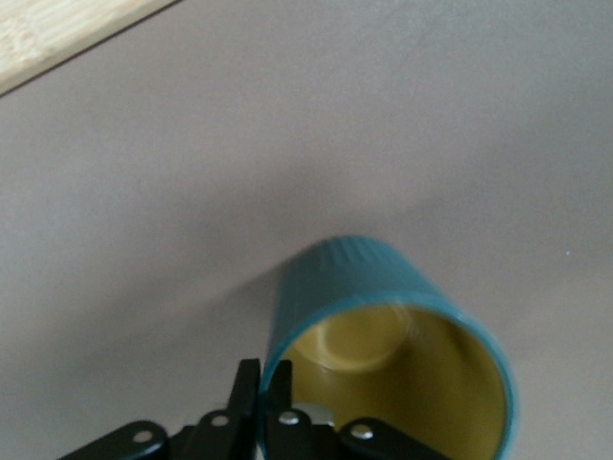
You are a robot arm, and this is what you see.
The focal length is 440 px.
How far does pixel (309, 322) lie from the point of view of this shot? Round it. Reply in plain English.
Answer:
Pixel (309, 322) sits 5 in from the camera.
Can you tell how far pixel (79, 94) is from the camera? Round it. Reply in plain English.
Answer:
From the lens, pixel (79, 94) is about 8 in away.
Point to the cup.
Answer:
(373, 281)
